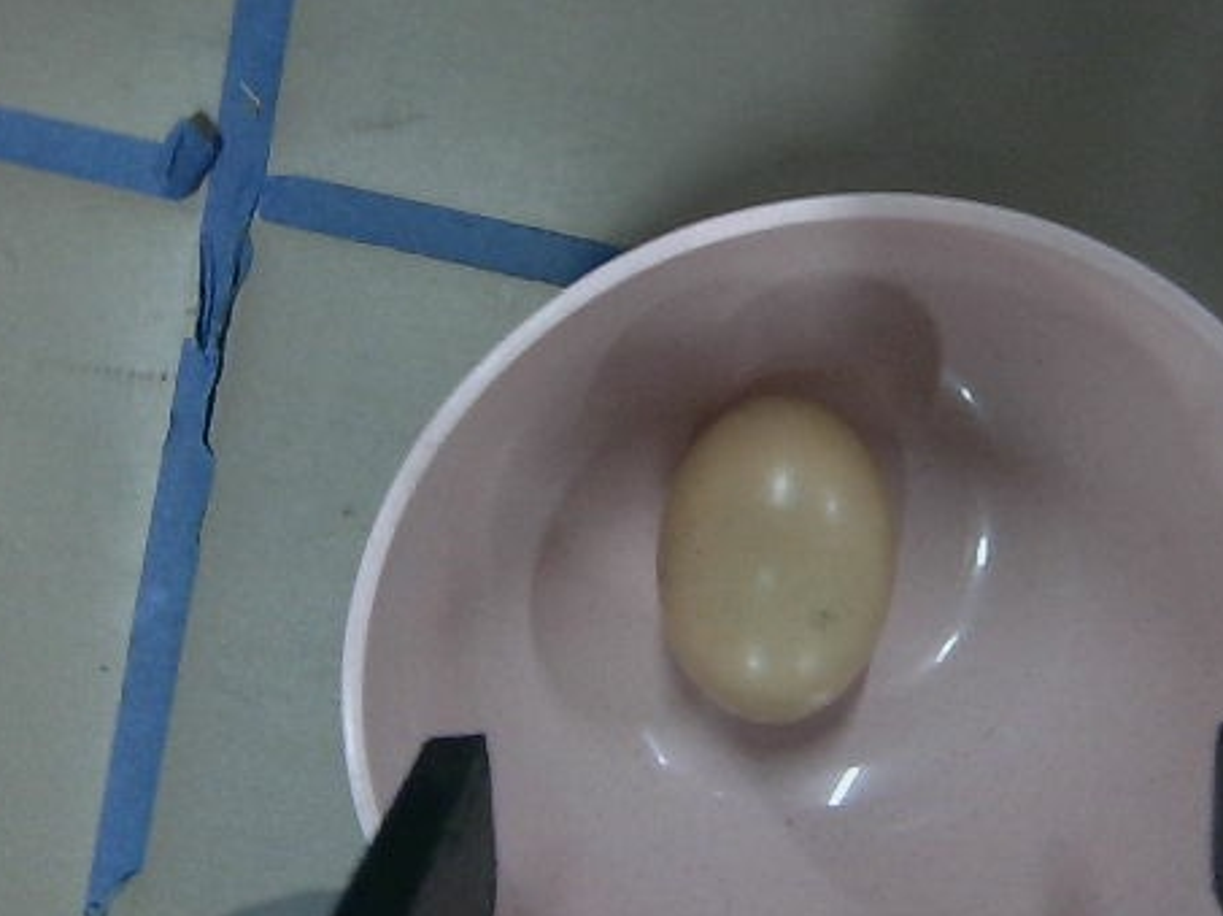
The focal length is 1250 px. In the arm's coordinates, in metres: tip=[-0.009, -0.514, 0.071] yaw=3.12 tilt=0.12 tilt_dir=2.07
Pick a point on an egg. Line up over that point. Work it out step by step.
Egg: pixel (776, 552)
Spot straight below the gripper: (807, 620)
Gap right in the picture: about -0.005 m
Gap up in the picture: about 0.012 m
Picture right, in the arm's axes = (cos(yaw), sin(yaw)) = (cos(3.12), sin(3.12)) = (-1.000, 0.022)
Picture up, in the arm's axes = (-sin(yaw), cos(yaw)) = (-0.022, -1.000)
Move = gap right * picture right + gap up * picture up = -0.005 * (-1.000, 0.022) + 0.012 * (-0.022, -1.000) = (0.005, -0.012) m
Target = tip + move = (-0.009, -0.514) + (0.005, -0.012) = (-0.004, -0.526) m
Length of the move = sqrt(0.005^2 + (-0.012)^2) = 0.013 m
Lined up before the move (within 0.02 m)? 0.013 < 0.02, so yes
